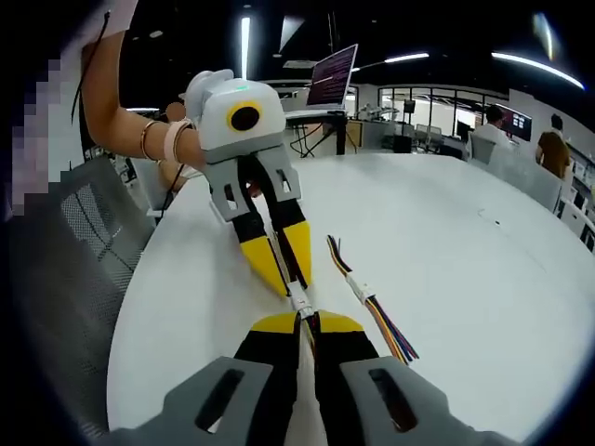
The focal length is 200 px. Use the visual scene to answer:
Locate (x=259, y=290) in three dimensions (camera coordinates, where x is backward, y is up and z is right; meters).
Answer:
(-0.171, -0.059, -0.040)

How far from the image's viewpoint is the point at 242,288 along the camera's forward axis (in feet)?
0.566

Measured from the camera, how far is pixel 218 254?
0.712 feet

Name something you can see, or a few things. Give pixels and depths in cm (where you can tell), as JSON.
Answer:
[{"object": "white connector", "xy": [299, 302], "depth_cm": 13.1}, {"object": "spare multicoloured ribbon cable", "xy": [370, 299]}, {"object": "mesh chair", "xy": [85, 237]}]

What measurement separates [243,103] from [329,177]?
0.331 meters

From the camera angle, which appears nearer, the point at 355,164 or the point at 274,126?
the point at 274,126

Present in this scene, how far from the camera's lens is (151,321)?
12.8 cm

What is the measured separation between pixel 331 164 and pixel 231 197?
0.418 meters

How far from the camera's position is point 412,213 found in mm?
281

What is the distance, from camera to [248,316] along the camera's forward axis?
5.76 inches

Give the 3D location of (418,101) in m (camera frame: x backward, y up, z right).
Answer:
(-4.000, 3.535, 3.272)

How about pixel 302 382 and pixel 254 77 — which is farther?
pixel 254 77

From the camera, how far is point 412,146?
3.911 m

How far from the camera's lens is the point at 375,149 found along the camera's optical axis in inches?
163.23

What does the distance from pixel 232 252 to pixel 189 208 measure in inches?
7.40

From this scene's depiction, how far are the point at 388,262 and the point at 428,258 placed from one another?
0.174ft

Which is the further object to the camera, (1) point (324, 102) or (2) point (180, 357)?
(1) point (324, 102)

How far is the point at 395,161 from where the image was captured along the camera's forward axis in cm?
58.4
